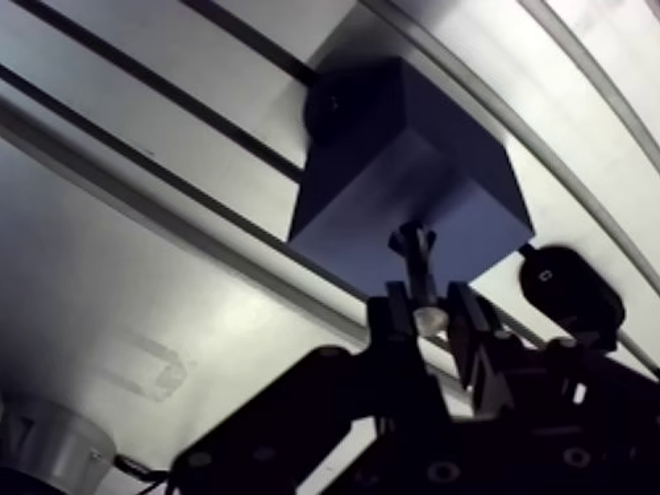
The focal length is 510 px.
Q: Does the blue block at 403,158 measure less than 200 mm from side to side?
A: Yes.
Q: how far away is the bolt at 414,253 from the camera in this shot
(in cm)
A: About 18.7 cm.
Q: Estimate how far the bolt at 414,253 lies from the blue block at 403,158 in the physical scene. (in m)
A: Around 0.035 m, point to point.
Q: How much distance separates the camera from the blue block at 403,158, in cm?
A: Close to 17.9 cm.
